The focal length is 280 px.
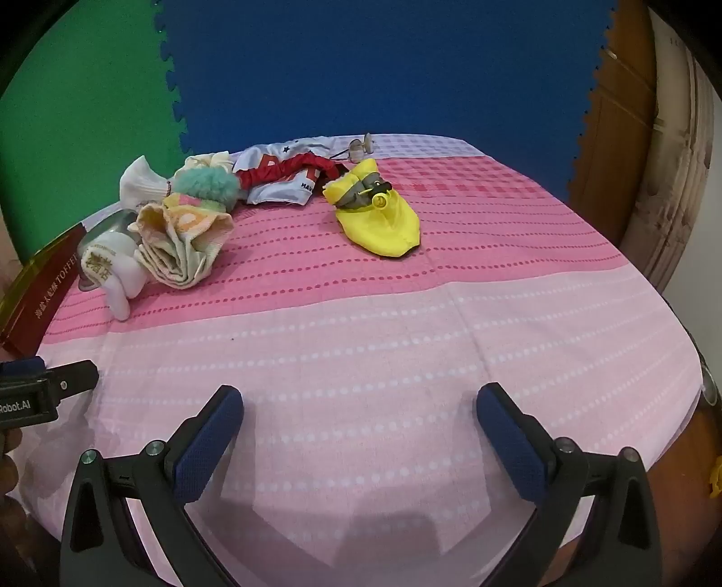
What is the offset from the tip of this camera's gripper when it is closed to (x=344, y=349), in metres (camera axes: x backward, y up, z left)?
(-0.010, 0.015, 0.009)

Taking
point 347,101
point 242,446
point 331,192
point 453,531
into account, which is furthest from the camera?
point 347,101

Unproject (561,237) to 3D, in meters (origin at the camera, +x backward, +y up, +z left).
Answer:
(-0.205, 0.064, -0.189)

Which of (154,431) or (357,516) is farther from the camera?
(154,431)

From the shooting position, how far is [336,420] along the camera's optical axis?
11.2 cm

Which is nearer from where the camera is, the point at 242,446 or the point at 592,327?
the point at 242,446

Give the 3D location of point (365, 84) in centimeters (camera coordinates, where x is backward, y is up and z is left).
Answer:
(-40.1, 41.5, -1.1)

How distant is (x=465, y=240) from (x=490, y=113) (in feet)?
1.524

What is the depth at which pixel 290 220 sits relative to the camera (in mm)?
241

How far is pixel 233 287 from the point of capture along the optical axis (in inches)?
7.05

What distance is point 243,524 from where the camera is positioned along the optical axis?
0.255ft

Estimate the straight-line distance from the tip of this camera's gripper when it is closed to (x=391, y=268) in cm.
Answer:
8.3

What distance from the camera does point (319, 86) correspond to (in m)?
0.397

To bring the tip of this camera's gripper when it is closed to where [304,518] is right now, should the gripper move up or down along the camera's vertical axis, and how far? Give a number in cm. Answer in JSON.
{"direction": "down", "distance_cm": 4.4}

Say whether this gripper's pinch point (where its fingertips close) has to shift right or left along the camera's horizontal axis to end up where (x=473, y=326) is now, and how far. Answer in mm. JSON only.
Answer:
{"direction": "right", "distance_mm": 61}

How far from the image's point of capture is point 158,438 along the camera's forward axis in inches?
3.98

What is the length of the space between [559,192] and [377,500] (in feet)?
2.636

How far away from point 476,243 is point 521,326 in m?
0.083

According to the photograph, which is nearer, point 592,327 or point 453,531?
point 453,531

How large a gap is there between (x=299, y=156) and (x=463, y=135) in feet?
1.362

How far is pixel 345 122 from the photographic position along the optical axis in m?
0.454

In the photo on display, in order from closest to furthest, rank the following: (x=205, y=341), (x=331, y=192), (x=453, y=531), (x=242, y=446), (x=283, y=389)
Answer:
1. (x=453, y=531)
2. (x=242, y=446)
3. (x=283, y=389)
4. (x=205, y=341)
5. (x=331, y=192)

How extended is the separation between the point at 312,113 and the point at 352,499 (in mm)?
568

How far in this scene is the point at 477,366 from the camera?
0.126 meters

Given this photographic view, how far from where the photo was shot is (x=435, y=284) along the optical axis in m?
0.168

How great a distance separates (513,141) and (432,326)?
0.586 m

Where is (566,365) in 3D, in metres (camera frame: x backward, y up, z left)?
(-0.118, -0.033, -0.113)
